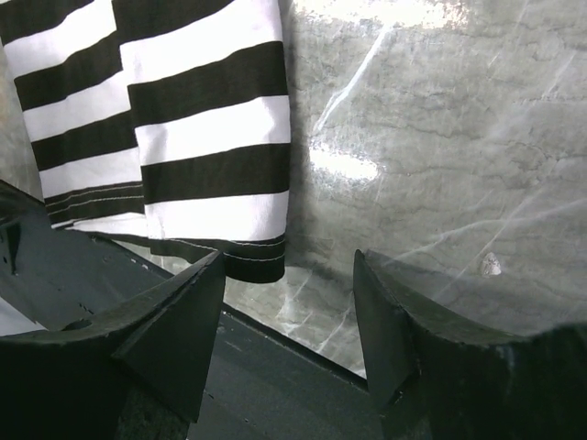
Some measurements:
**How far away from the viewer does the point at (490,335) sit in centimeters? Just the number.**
6.7

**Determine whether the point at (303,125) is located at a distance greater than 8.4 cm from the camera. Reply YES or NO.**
YES

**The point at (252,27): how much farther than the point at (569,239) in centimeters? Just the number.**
2.4

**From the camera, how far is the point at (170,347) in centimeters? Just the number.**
8.9

